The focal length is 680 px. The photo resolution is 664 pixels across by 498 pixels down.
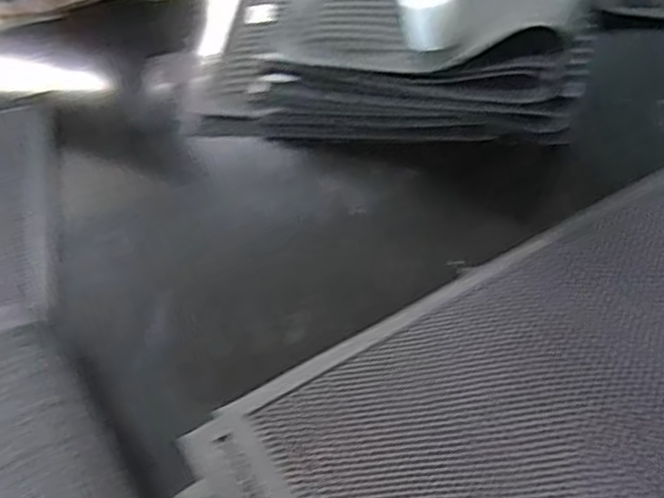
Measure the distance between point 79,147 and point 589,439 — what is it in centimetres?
77.7

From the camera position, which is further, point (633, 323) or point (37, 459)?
point (633, 323)

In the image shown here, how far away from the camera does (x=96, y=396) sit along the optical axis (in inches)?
27.59

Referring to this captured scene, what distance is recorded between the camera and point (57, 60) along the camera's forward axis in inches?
66.50

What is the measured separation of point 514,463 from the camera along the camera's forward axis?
59.4 centimetres

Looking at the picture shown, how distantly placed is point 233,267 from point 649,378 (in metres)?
0.466

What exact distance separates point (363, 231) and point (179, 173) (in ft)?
0.999

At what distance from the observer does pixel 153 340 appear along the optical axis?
751 mm

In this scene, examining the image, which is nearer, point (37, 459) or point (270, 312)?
point (37, 459)

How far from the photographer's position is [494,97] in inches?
34.88

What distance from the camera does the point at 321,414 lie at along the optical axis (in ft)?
2.210

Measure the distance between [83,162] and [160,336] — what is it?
35.5 centimetres

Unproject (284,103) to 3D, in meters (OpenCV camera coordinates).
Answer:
(-0.064, -0.197, 0.953)

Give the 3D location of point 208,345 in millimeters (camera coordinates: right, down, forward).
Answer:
(-137, 109, 754)

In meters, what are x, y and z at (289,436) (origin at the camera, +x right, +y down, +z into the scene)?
(-0.042, 0.186, 0.662)

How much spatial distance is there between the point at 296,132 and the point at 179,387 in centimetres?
40.1

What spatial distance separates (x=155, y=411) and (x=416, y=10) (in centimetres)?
58.8

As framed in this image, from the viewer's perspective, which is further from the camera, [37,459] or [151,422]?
[151,422]

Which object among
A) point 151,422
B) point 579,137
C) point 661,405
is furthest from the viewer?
point 579,137

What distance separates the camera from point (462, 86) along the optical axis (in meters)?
0.891

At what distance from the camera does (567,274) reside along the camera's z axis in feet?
2.497

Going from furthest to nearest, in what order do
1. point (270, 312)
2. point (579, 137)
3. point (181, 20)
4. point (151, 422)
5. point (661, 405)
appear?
point (181, 20) > point (579, 137) > point (270, 312) > point (151, 422) > point (661, 405)

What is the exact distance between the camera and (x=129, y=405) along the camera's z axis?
70.0 centimetres
